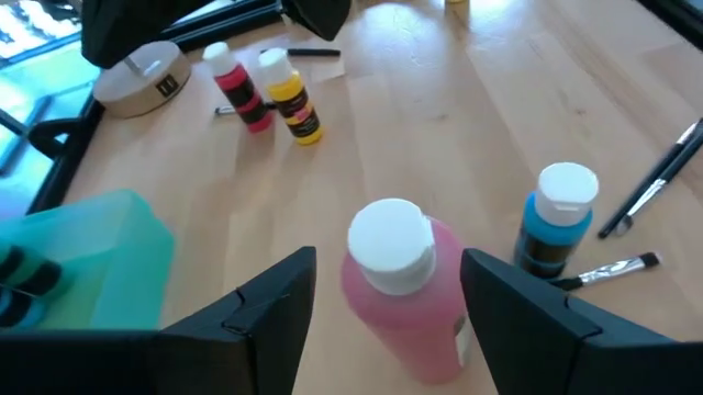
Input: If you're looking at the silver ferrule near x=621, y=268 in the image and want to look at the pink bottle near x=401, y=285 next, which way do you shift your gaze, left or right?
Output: left
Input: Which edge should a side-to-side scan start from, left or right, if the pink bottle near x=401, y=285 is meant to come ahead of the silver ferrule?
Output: left
